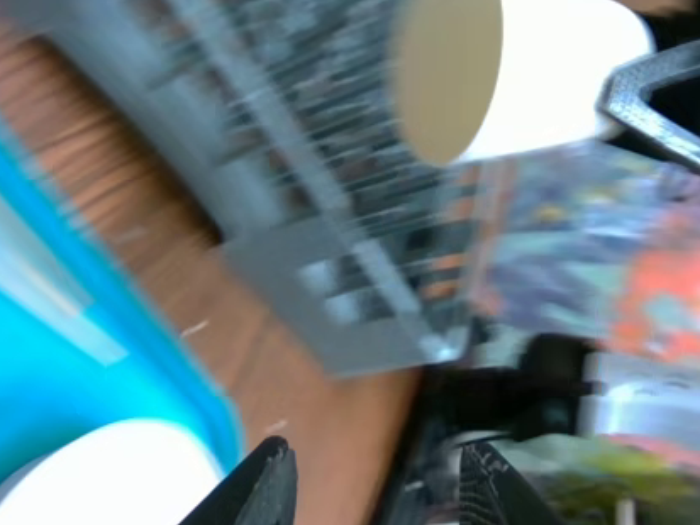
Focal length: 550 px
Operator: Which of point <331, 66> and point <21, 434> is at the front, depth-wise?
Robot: Point <21, 434>
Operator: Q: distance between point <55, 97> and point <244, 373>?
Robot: Roughly 0.198 m
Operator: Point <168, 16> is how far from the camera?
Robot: Roughly 0.263 m
